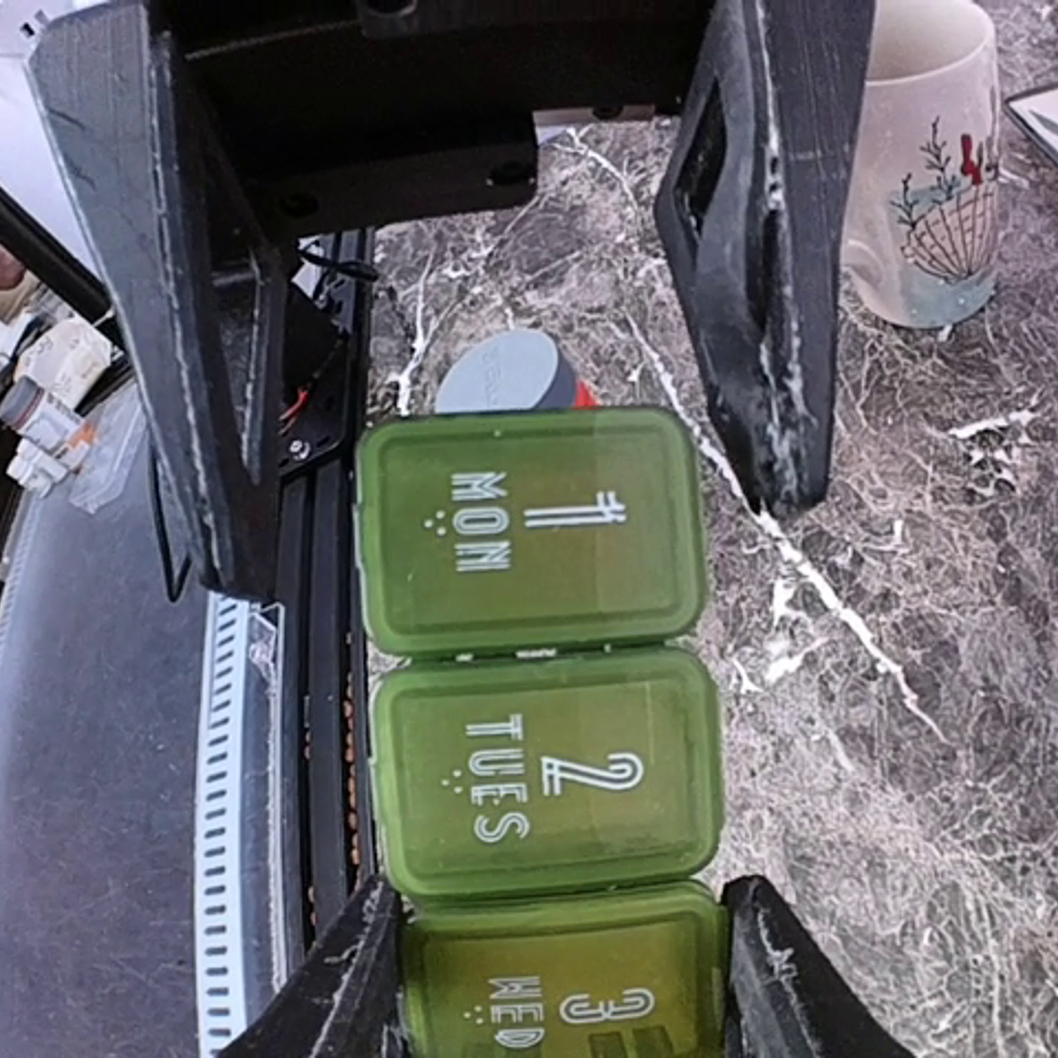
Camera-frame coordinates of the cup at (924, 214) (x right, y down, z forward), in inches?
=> (5.7, -5.0, 10.3)
